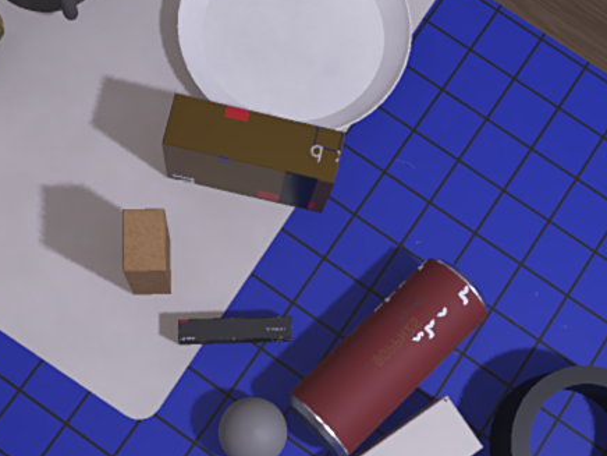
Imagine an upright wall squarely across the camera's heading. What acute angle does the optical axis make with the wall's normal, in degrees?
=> 75
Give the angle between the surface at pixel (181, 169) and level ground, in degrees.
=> 90
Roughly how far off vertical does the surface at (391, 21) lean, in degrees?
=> 50
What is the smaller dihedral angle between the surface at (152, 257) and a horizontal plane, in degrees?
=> 0
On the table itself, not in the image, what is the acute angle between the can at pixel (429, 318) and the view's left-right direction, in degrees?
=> 44
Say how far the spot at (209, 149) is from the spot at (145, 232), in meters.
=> 0.07
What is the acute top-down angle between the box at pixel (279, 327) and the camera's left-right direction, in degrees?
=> 3
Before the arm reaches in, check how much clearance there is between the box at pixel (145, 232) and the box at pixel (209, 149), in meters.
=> 0.04
